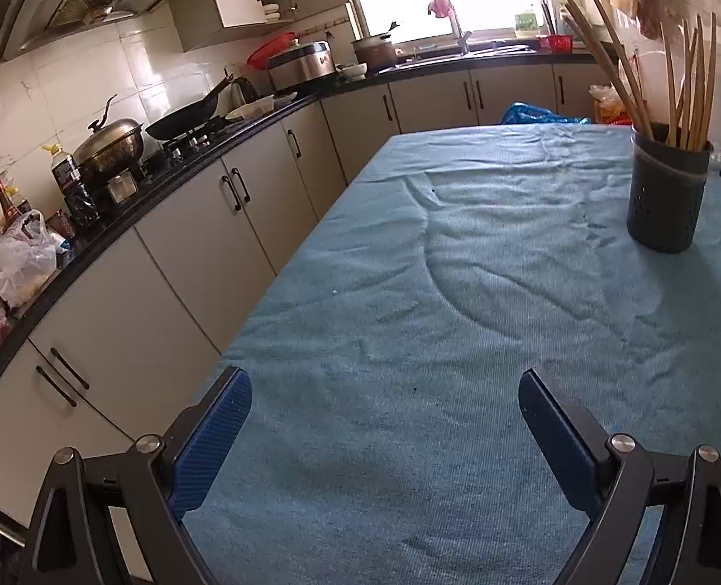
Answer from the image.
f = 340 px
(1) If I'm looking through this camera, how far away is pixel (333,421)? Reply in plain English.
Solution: It's about 20.3cm away.
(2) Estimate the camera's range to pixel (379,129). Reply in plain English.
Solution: Somewhere near 149.0cm.
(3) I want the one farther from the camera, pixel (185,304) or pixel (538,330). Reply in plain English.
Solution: Pixel (185,304) lies farther out.
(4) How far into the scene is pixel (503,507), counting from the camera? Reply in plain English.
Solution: The camera is 13.3cm from pixel (503,507).
